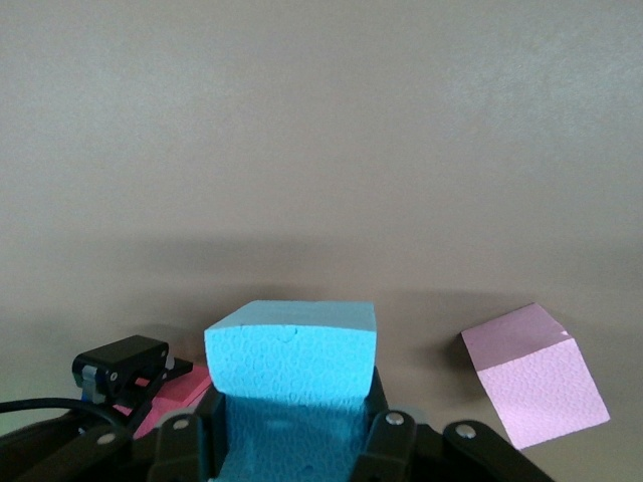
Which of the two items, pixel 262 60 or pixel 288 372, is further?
pixel 262 60

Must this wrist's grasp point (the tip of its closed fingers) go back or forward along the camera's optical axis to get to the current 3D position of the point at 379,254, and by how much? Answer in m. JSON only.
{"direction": "forward", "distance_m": 0.137}

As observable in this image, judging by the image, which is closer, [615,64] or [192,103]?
[615,64]

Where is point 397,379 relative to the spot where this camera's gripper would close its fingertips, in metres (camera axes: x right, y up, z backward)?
(0.071, -0.052, -0.154)

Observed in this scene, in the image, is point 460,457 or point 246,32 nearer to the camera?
point 460,457

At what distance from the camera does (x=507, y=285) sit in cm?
28.9

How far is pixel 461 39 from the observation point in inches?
10.37

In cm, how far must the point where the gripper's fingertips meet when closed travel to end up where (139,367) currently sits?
15.3

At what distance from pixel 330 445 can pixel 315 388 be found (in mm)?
21

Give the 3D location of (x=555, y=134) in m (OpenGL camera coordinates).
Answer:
(0.159, 0.075, -0.265)

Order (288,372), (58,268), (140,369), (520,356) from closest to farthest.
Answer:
(288,372) → (520,356) → (140,369) → (58,268)

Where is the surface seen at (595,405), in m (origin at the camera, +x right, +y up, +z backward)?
(0.163, -0.098, -0.232)

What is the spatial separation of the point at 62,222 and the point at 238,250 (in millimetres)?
166

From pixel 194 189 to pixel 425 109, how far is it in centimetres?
18.9

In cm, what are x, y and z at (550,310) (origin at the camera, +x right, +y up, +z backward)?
(16.8, -5.1, -28.7)

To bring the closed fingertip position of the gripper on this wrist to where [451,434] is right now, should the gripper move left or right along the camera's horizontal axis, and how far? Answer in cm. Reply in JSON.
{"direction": "right", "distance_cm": 4.6}

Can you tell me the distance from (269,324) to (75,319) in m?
0.320

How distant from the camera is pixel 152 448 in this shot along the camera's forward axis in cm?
11.0

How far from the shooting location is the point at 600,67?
253 millimetres

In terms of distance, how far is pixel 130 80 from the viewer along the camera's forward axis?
30.8 centimetres

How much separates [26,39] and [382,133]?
30.0 cm

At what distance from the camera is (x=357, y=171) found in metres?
0.292

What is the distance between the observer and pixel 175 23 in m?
0.294

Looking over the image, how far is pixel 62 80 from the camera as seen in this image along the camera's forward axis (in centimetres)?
31.8

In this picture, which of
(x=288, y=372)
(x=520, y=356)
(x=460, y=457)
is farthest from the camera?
(x=520, y=356)

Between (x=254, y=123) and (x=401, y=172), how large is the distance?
11.8cm

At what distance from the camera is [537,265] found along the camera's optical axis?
0.283m
